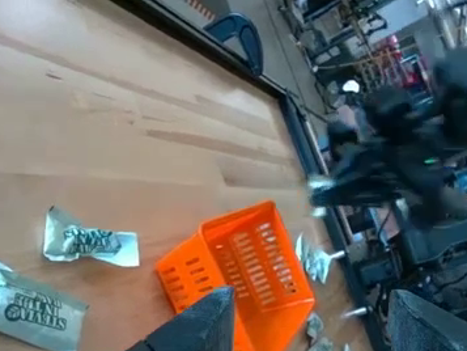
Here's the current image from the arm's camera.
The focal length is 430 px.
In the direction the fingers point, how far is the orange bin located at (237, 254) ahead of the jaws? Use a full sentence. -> The approach-axis offset between the TCP and the orange bin located at (237, 254) is 11.7 inches.
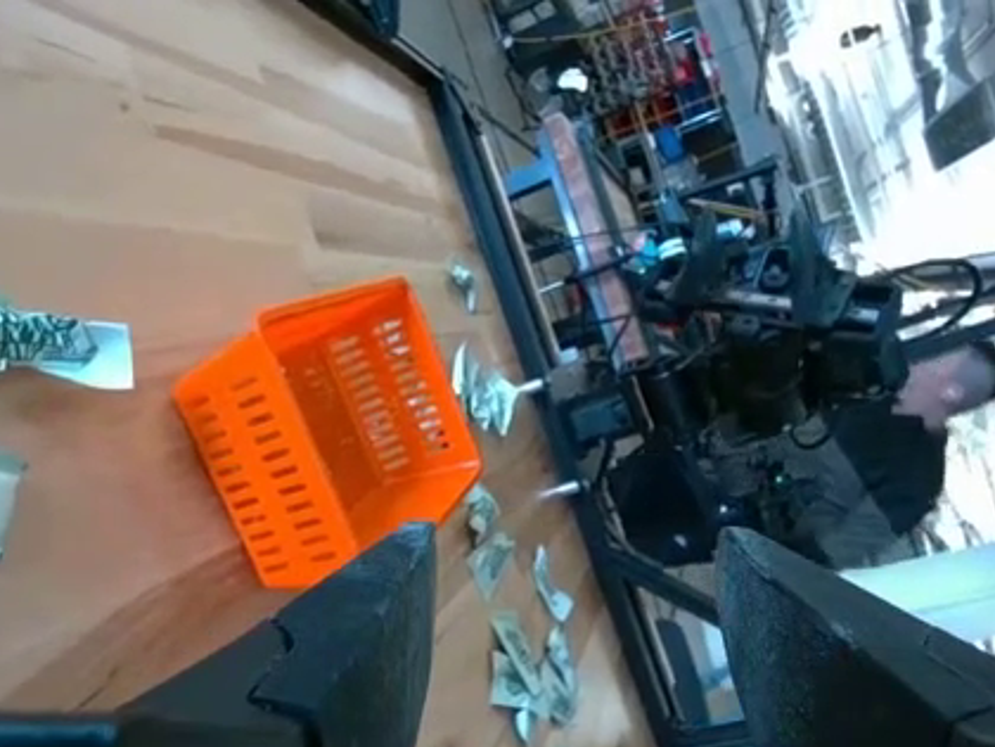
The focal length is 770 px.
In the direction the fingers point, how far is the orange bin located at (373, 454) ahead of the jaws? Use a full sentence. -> The approach-axis offset between the TCP and the orange bin located at (373, 454) is 11.6 inches.
